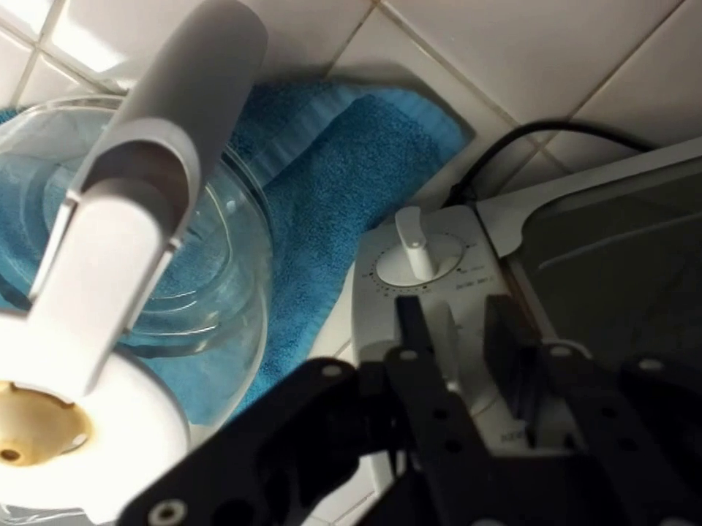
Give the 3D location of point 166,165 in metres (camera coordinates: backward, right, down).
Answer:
(-0.143, -0.049, -0.026)

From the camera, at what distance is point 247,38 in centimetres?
18.7

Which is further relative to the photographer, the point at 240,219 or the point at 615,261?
the point at 240,219

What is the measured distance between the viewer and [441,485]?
7.7 centimetres

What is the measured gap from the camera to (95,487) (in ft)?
0.64

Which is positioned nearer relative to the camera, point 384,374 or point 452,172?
point 384,374

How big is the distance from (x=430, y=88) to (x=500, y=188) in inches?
2.71

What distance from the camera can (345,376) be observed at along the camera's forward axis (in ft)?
0.38

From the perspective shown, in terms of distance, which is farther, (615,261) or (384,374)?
(615,261)

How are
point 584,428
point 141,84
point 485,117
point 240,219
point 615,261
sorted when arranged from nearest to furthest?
point 584,428 < point 141,84 < point 615,261 < point 240,219 < point 485,117

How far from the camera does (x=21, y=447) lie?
170mm

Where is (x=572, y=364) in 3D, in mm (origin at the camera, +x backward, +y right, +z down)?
(-121, 51, 23)

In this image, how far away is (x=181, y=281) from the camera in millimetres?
285

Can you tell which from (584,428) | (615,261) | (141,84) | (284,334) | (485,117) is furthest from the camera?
(284,334)

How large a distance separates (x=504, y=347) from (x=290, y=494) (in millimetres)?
73

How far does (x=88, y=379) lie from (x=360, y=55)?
18.6cm

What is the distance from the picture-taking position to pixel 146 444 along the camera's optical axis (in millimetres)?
181

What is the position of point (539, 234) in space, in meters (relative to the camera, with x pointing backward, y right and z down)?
(-0.245, 0.086, -0.013)

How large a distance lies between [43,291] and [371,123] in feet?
0.57

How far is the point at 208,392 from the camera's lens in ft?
0.69

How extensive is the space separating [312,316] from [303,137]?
4.80 inches

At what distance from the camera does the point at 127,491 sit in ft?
0.64

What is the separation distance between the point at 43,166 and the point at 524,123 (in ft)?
0.74
